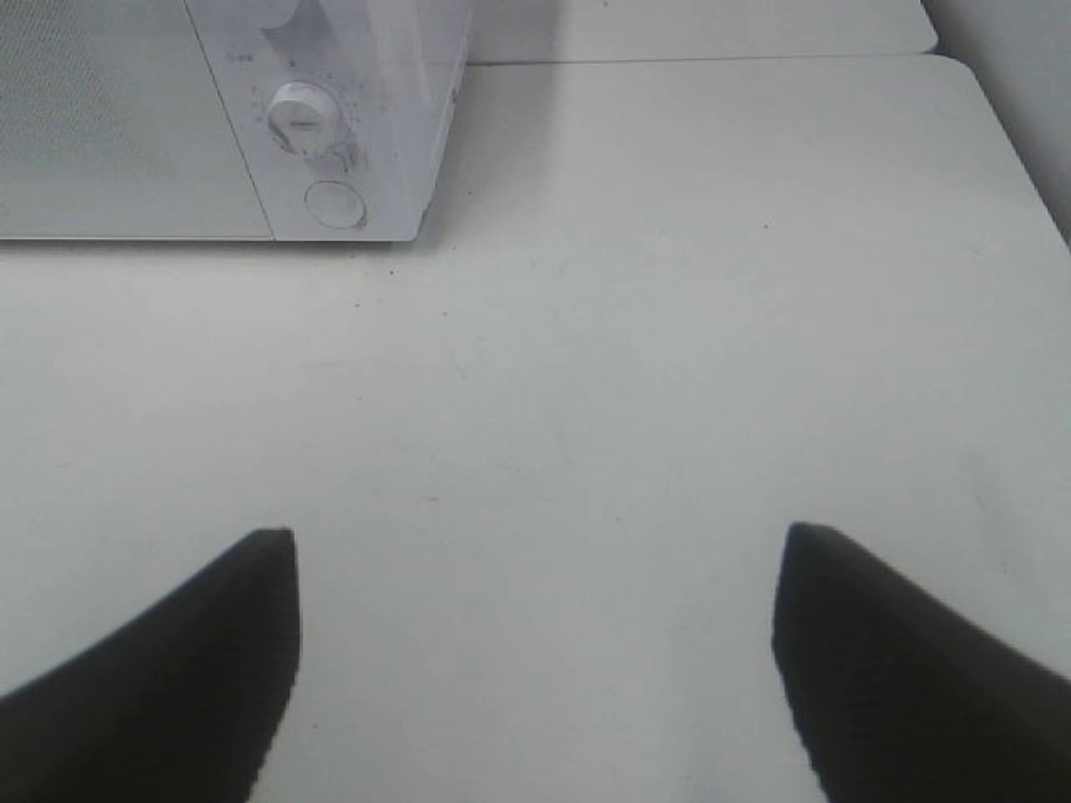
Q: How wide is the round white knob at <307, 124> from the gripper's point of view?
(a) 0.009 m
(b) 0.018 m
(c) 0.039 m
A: (c) 0.039 m
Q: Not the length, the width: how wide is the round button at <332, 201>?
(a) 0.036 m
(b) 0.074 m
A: (a) 0.036 m
